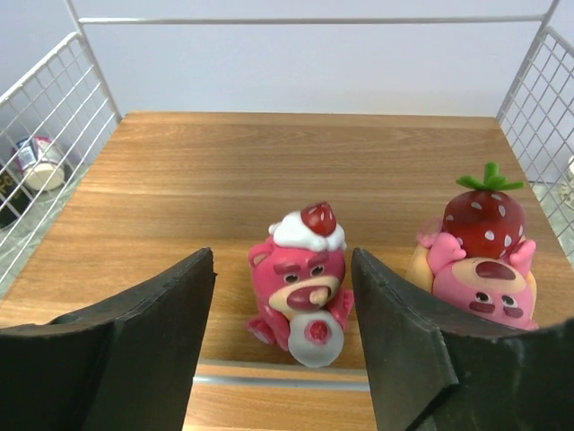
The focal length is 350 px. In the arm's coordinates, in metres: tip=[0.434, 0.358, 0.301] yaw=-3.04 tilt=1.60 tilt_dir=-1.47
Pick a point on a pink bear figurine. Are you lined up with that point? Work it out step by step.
Pink bear figurine: pixel (298, 267)
Going straight down, the gripper lands at: (281, 257)
Gap right in the image ≈ 0.007 m
Gap up in the image ≈ -0.016 m
Image right, in the arm's axes = (cos(yaw), sin(yaw)) = (cos(-3.04), sin(-3.04)) = (-0.995, -0.101)
Image up, in the arm's axes = (-sin(yaw), cos(yaw)) = (0.101, -0.995)
Move = gap right · image right + gap up · image up = 0.007 · (-0.995, -0.101) + (-0.016) · (0.101, -0.995) = (-0.009, 0.015) m
New position = tip + move = (0.434, 0.358) + (-0.009, 0.015) = (0.425, 0.373) m
Length of the move = √((-0.009)² + 0.015²) = 0.017 m
Lined up (within 0.02 m)? 0.017 < 0.02, so yes
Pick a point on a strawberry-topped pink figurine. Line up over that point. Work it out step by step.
Strawberry-topped pink figurine: pixel (473, 256)
Going straight down, the gripper lands at: (281, 257)
Gap right in the image ≈ 0.079 m
Gap up in the image ≈ -0.002 m
Image right, in the arm's axes = (cos(yaw), sin(yaw)) = (cos(-3.04), sin(-3.04)) = (-0.995, -0.101)
Image up, in the arm's axes = (-sin(yaw), cos(yaw)) = (0.101, -0.995)
Move = gap right · image right + gap up · image up = 0.079 · (-0.995, -0.101) + (-0.002) · (0.101, -0.995) = (-0.079, -0.006) m
New position = tip + move = (0.434, 0.358) + (-0.079, -0.006) = (0.355, 0.352) m
Length of the move = √((-0.079)² + (-0.006)²) = 0.079 m
Lined up before moving (within 0.02 m)? 0.079 ≥ 0.02, so no
